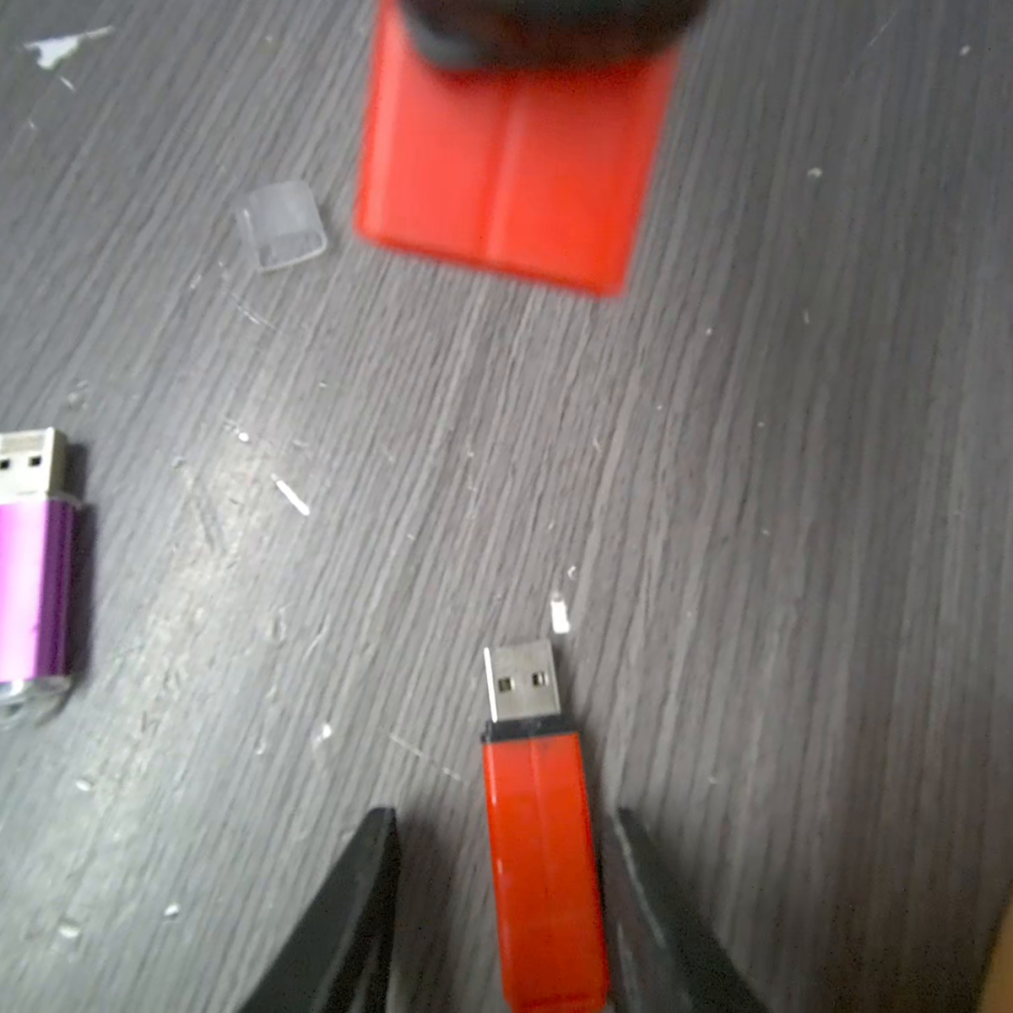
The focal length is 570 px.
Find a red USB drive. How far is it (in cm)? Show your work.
Location: (544, 859)
Opposite edges: (489, 834), (590, 824)
Size in the image = √((590 - 489)² + (834 - 824)²) = 101 px
Physical size ≈ 1.6 cm
Depth = focal length × physical size / size in the image = 570 × 1.6 / 101 = 9.0 cm
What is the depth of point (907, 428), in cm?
11.8
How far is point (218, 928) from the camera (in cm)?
9.5
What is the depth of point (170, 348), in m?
0.12
